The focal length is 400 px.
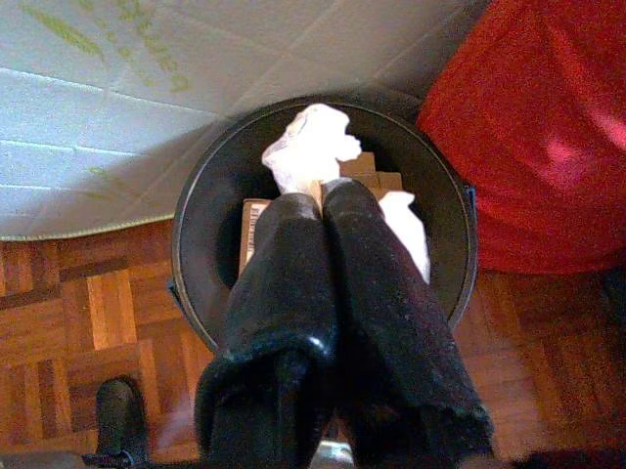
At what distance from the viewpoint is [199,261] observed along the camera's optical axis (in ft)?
1.394

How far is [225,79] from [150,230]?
406 millimetres

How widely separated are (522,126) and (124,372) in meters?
0.652

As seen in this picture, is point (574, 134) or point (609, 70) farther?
point (574, 134)

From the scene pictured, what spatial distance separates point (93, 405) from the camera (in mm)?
631

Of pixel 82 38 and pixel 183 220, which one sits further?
pixel 183 220

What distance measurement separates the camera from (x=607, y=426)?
59.7cm

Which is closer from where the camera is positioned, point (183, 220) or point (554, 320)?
point (183, 220)

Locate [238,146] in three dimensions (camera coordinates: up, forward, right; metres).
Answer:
(0.091, 0.408, -0.076)

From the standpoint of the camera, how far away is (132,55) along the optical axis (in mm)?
269

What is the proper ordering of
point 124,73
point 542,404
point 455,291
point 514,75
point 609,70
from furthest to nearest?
point 542,404
point 455,291
point 124,73
point 514,75
point 609,70

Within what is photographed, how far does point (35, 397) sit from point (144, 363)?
0.188 metres

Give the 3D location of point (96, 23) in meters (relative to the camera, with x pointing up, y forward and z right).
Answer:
(0.126, 0.235, -0.129)

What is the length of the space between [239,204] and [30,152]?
21.0 centimetres

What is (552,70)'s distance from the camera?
20.9cm

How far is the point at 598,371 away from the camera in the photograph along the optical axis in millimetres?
607

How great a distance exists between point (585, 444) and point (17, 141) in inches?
32.32

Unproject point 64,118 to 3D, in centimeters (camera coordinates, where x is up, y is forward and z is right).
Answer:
(9.4, 31.8, -20.1)

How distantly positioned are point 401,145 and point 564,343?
462 millimetres

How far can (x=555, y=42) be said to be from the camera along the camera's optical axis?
0.645 ft

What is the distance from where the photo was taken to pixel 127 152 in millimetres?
404

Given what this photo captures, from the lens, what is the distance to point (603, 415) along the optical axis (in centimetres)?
59.9

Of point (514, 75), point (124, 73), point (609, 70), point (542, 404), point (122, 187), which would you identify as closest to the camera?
point (609, 70)
